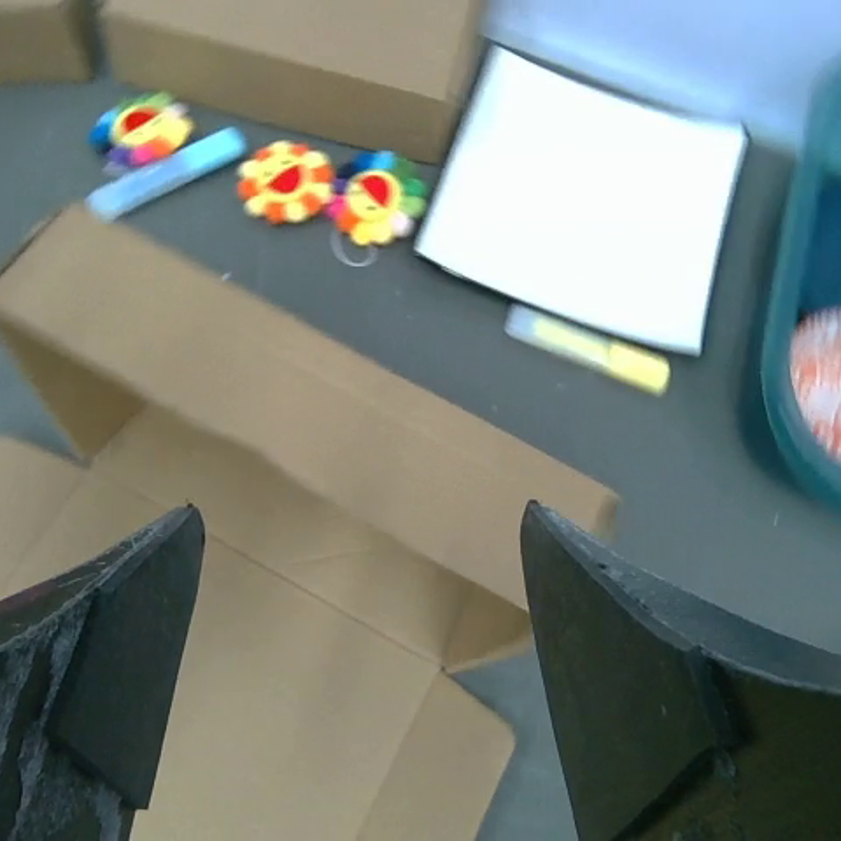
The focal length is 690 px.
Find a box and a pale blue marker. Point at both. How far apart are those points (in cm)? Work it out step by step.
Box: at (365, 74), depth: about 47.5 cm
Pale blue marker: at (151, 183), depth: about 48.5 cm
Gap in the image plane: about 16.8 cm
Depth gap = 48.5 - 47.5 = 1.0 cm
Distance = sqrt(gap in the image plane^2 + depth gap^2) = sqrt(16.8^2 + 1.0^2) = 16.8 cm
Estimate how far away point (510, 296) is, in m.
0.484
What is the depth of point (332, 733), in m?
0.393
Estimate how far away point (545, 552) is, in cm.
12.9
